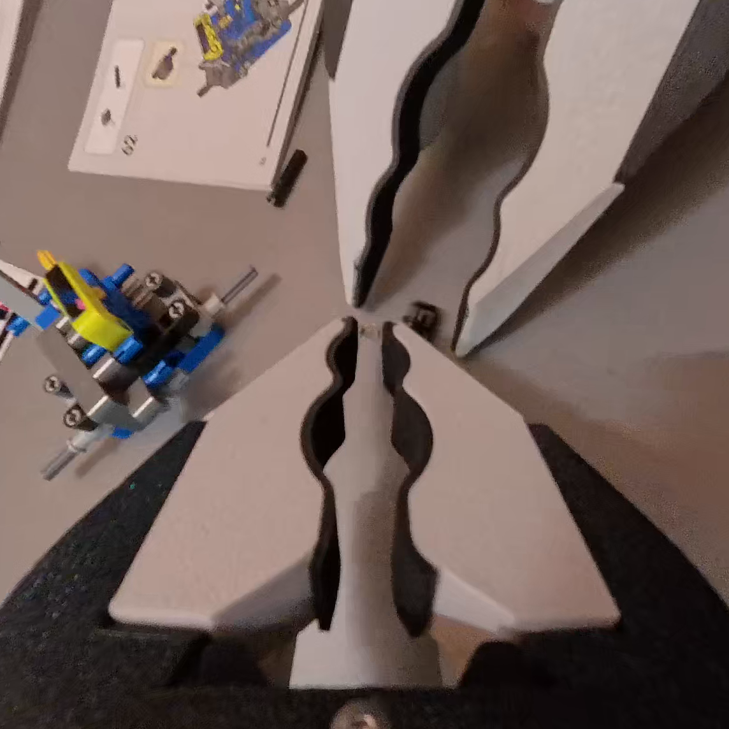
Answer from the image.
Which is nearer to us in this shot, pixel column 78, row 245 or pixel column 366, row 578? Answer in a sentence. Answer: It looks like pixel column 366, row 578 is nearer.
Depth estimate for pixel column 16, row 503, please. Tell me briefly. Answer: 190 millimetres.
Pixel column 279, row 285 is how far from the camera? Answer in a sentence. Answer: Pixel column 279, row 285 sits about 189 millimetres away.
What is the depth value of pixel column 288, row 332? Answer in a sentence. Answer: Pixel column 288, row 332 sits about 183 millimetres away.
